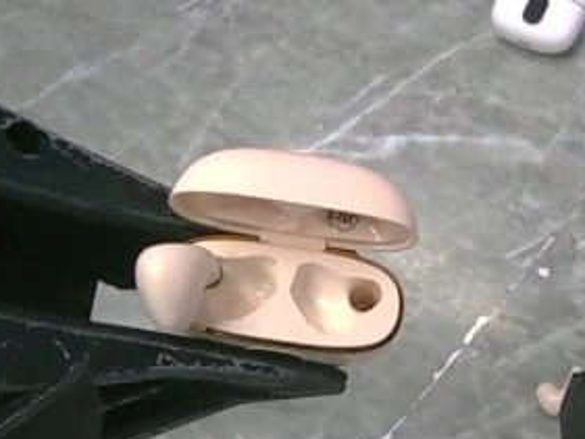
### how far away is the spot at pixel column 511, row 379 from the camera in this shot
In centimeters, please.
44.5

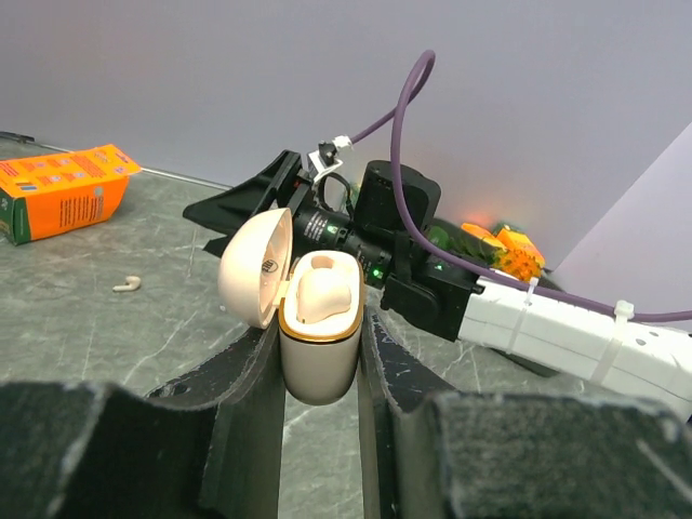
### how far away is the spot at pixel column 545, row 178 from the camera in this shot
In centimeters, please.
90.6

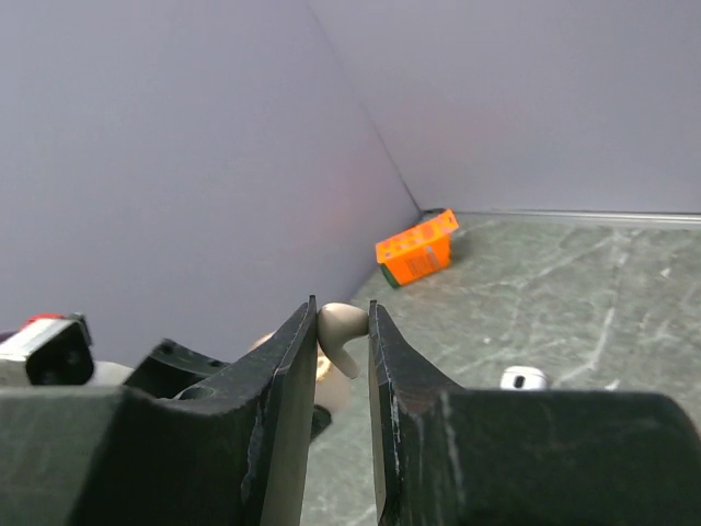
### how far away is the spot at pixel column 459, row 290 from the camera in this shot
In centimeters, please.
74.7

